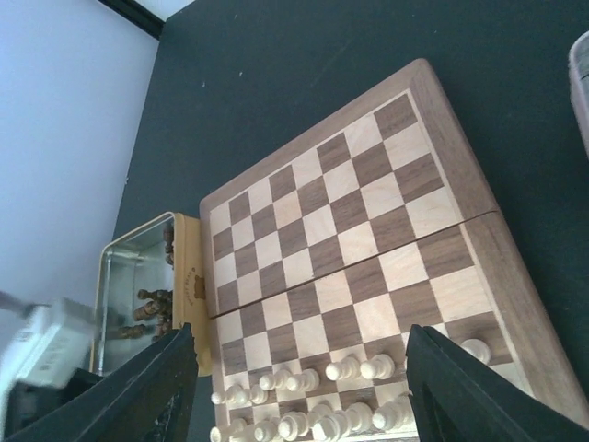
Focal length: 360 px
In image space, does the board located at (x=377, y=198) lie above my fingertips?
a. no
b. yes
b
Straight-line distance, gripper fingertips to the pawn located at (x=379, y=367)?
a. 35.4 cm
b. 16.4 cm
b
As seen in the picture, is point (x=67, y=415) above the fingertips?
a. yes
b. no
b
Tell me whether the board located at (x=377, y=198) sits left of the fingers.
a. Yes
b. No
b
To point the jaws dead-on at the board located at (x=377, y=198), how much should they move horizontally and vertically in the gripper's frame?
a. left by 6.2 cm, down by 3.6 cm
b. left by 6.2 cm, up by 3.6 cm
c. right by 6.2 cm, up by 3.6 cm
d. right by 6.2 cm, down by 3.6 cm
d
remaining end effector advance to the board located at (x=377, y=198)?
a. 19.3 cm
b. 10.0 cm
a
